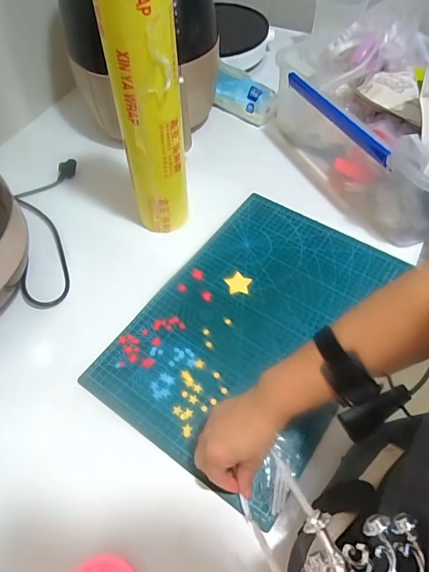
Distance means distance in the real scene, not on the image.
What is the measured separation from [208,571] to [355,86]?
0.763 meters

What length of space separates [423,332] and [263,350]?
252 mm

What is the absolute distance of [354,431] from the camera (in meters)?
0.403

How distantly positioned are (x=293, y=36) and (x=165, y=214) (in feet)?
2.499

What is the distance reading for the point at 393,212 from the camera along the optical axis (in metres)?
0.669

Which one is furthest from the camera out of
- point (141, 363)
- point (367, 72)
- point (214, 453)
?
point (367, 72)

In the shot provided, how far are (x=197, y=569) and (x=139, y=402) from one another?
0.196 metres

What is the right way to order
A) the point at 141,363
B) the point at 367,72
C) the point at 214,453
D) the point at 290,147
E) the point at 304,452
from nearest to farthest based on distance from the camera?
the point at 214,453
the point at 304,452
the point at 141,363
the point at 367,72
the point at 290,147

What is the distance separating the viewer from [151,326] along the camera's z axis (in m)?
0.603

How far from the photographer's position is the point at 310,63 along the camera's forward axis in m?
0.898

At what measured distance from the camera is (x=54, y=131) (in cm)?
86.6

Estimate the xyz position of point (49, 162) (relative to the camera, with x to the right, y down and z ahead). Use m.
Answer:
(-0.353, -0.264, 0.867)

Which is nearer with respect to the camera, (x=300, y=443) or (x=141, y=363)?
(x=300, y=443)

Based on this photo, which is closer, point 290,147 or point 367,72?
point 367,72

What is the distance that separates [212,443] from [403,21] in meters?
0.790

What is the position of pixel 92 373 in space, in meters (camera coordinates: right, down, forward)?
(-0.168, 0.120, 0.561)

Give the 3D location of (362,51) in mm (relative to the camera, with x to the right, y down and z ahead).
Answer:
(258, -410, 732)

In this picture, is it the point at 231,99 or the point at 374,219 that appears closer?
the point at 374,219

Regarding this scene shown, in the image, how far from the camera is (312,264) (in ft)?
2.202

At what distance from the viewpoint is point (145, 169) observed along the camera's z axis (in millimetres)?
611

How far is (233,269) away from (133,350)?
20.7 cm

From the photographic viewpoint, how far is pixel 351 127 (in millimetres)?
644

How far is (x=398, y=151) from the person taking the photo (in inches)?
22.74
